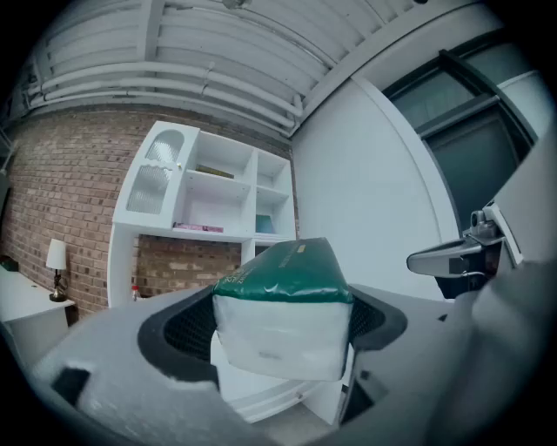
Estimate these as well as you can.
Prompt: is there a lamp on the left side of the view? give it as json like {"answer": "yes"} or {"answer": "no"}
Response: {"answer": "yes"}

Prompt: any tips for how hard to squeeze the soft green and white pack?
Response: gently, so it doesn't get crushed

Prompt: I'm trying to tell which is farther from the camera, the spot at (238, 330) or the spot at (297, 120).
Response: It's the spot at (297, 120).

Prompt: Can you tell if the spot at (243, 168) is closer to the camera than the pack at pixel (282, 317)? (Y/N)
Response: N

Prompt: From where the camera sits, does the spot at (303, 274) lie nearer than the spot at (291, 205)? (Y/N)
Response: Y

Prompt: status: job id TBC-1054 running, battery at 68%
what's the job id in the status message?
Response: TBC-1054

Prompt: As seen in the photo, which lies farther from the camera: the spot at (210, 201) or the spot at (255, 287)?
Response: The spot at (210, 201) lies farther out.

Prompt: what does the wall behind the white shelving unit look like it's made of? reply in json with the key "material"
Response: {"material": "brick"}

